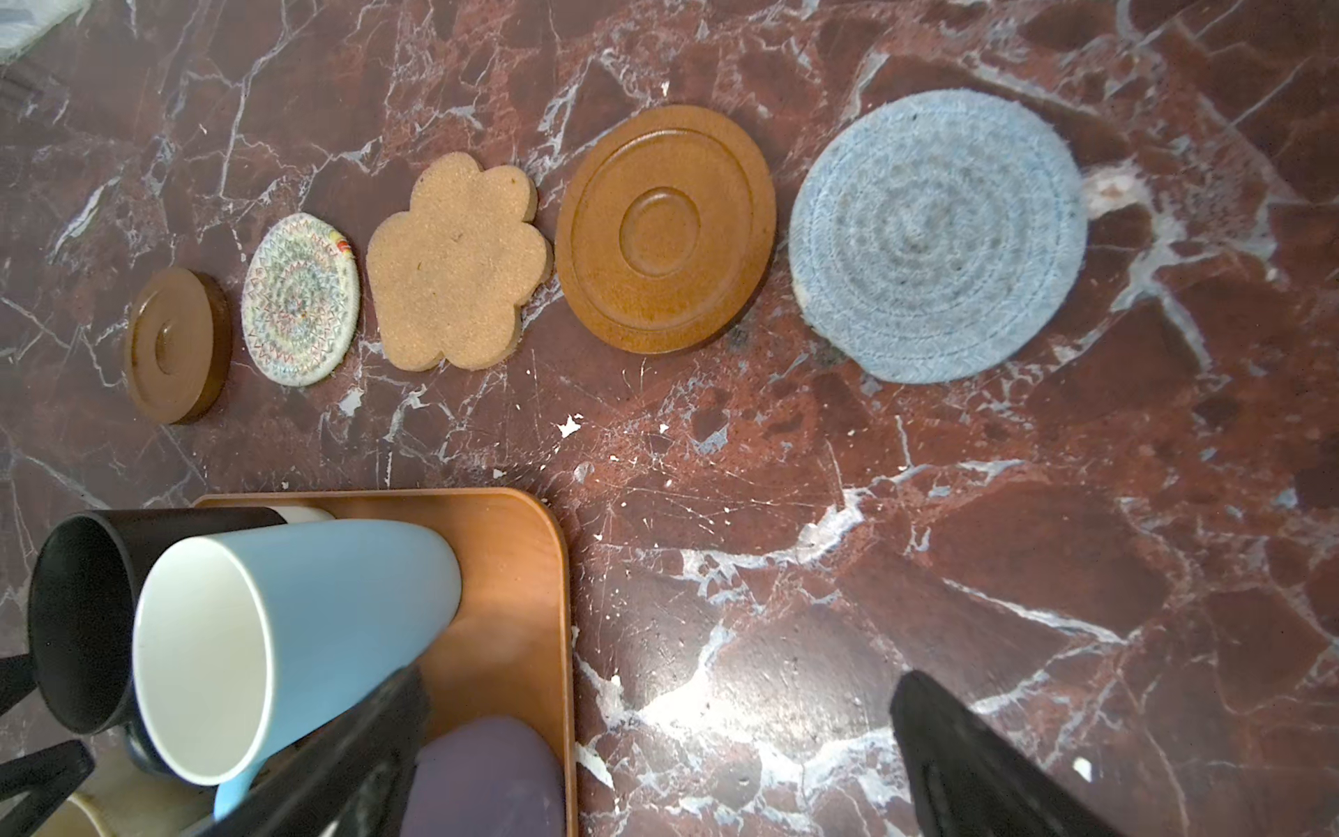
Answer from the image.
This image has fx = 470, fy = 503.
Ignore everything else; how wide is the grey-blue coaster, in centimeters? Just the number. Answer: 10.8
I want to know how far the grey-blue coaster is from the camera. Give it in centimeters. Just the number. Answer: 18.8
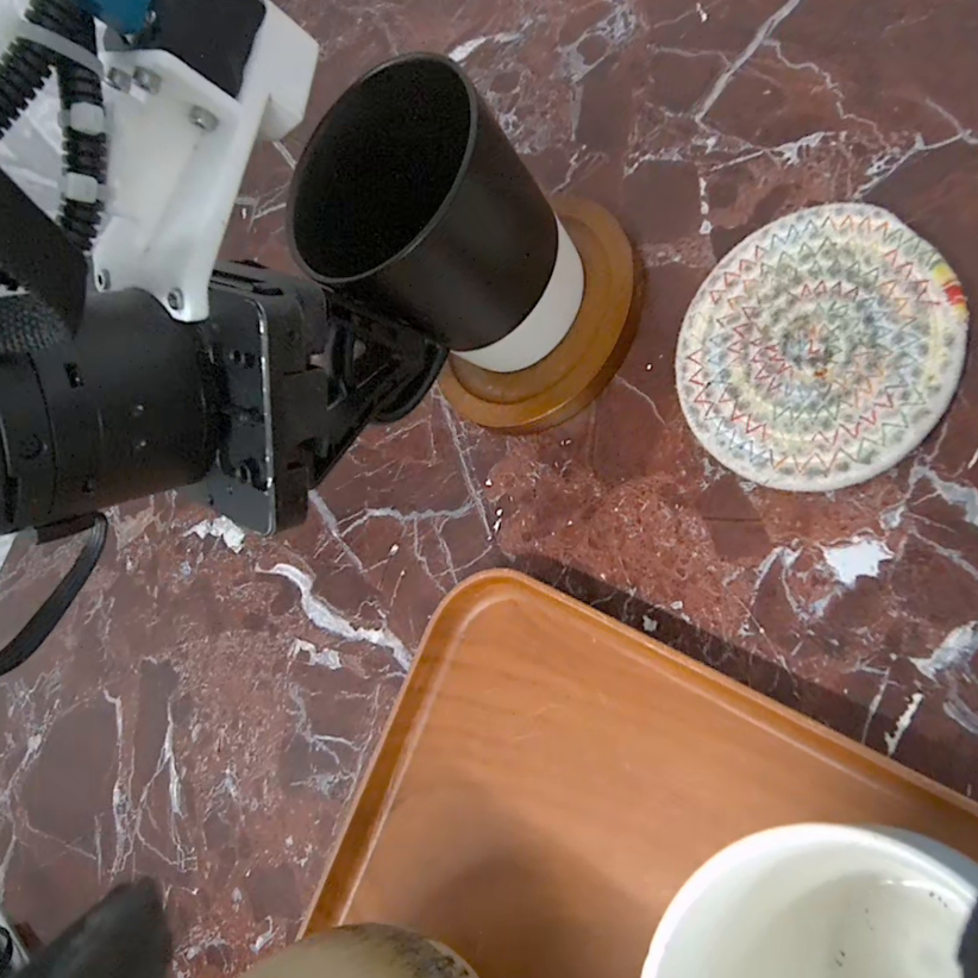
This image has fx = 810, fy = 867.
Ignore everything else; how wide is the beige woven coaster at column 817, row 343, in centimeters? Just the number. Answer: 10.5
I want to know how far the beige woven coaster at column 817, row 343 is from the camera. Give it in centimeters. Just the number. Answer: 29.8
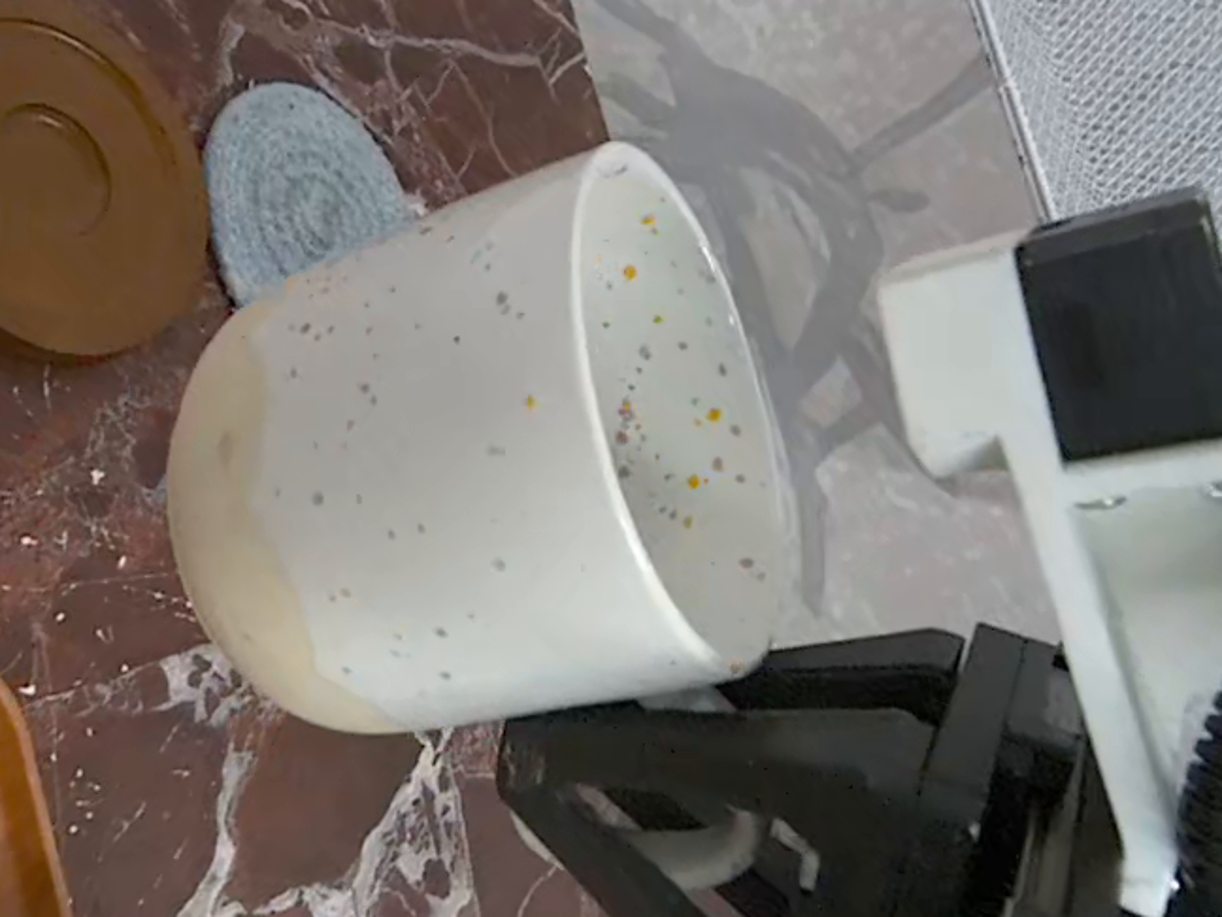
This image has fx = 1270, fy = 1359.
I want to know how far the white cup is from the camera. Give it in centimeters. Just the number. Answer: 19.8
